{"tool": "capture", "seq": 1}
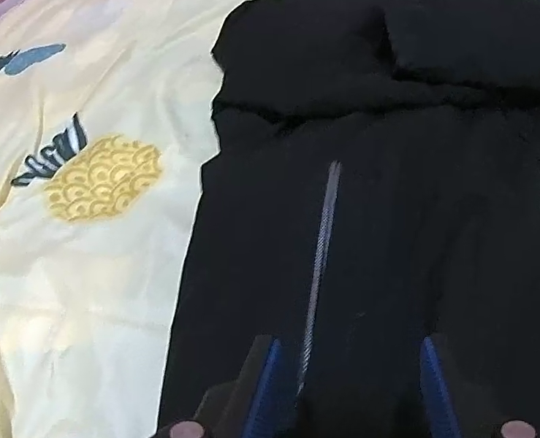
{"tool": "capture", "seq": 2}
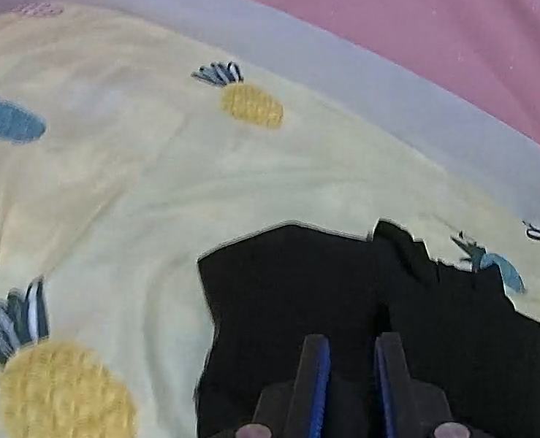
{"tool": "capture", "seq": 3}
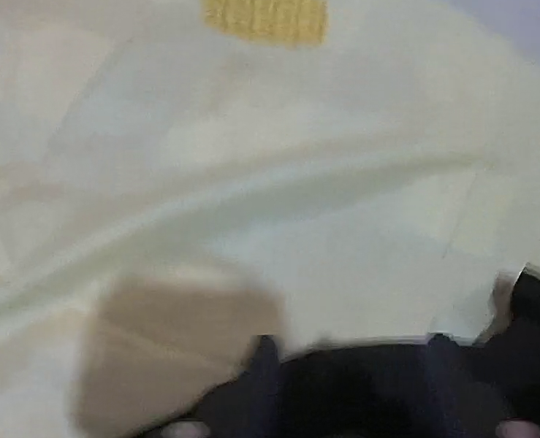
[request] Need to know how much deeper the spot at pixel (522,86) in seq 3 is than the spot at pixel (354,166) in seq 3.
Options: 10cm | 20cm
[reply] 10cm
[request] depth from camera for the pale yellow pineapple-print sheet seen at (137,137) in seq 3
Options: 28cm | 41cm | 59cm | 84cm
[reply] 28cm
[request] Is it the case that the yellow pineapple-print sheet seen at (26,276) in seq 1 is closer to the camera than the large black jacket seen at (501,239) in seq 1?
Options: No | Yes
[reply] No
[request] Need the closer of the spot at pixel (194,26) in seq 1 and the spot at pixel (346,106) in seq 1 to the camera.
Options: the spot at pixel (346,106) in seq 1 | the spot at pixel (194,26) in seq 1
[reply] the spot at pixel (346,106) in seq 1
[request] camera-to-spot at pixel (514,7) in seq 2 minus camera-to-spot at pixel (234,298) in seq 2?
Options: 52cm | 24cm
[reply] 24cm
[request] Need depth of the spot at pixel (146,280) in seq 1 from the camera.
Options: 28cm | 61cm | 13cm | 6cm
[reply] 28cm
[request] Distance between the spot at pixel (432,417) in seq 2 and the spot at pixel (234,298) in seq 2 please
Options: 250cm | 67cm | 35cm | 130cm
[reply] 35cm
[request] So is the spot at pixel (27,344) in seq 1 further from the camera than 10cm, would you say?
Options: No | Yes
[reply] Yes
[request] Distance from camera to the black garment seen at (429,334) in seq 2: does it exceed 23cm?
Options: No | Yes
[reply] Yes
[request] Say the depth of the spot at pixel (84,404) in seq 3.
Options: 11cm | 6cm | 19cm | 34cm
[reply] 19cm
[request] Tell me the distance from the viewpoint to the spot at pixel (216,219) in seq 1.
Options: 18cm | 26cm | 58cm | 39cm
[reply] 26cm
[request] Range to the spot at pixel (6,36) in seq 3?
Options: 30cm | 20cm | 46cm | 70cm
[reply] 30cm
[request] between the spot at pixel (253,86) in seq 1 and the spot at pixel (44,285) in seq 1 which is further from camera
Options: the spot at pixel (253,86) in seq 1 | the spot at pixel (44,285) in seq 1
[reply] the spot at pixel (253,86) in seq 1
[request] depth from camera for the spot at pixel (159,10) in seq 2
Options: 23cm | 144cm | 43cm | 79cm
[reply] 79cm
